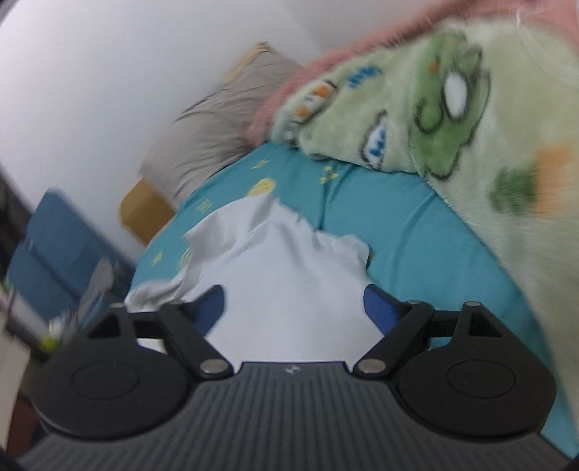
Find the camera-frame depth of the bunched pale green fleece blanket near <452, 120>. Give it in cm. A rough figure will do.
Approx. 22 centimeters.
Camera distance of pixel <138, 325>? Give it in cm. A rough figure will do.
Approx. 8 centimeters.
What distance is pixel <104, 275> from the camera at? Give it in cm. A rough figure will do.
Approx. 90 centimeters.
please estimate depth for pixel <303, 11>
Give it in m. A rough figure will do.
Approx. 0.85 meters.
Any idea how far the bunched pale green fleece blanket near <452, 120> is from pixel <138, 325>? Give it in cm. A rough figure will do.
Approx. 29 centimeters.
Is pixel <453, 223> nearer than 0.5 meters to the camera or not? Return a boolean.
True
